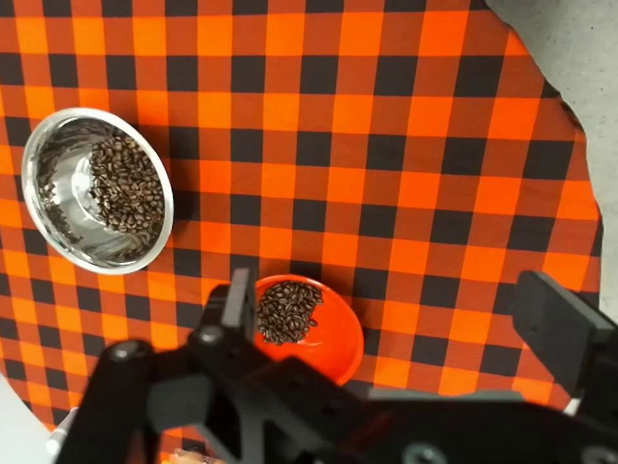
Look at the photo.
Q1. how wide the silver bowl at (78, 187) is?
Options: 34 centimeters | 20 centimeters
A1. 20 centimeters

